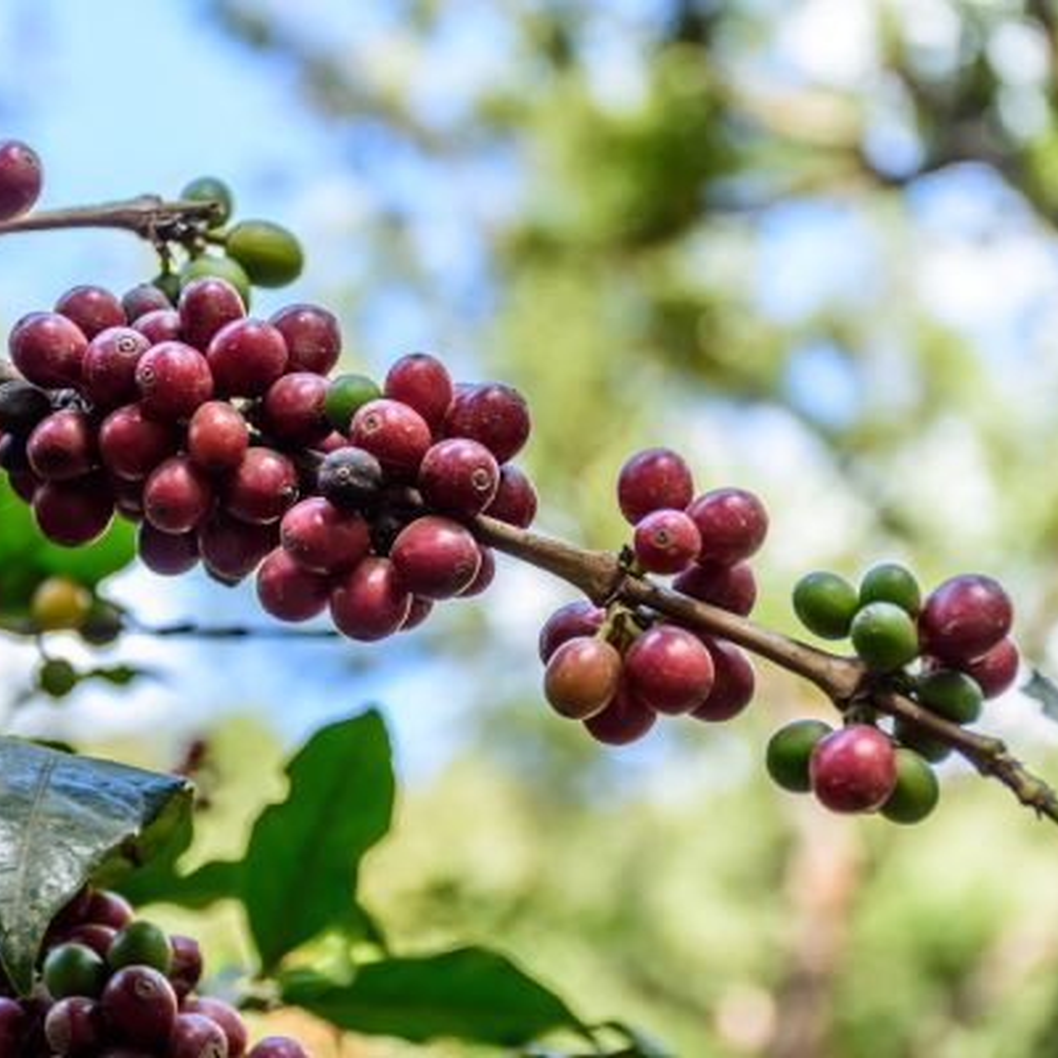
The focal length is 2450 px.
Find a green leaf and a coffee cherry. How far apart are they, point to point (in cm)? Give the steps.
Green leaf: at (437, 998), depth: about 48.8 cm
Coffee cherry: at (964, 617), depth: about 38.2 cm
Gap across the image: about 11.5 cm
Depth gap = 48.8 - 38.2 = 10.6 cm
Distance = sqrt(gap across the image^2 + depth gap^2) = sqrt(11.5^2 + 10.6^2) = 15.6 cm
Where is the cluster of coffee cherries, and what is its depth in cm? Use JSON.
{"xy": [260, 453], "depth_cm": 39.0}
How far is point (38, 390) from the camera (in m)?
0.403
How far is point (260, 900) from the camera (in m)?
0.501
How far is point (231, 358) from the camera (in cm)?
39.6
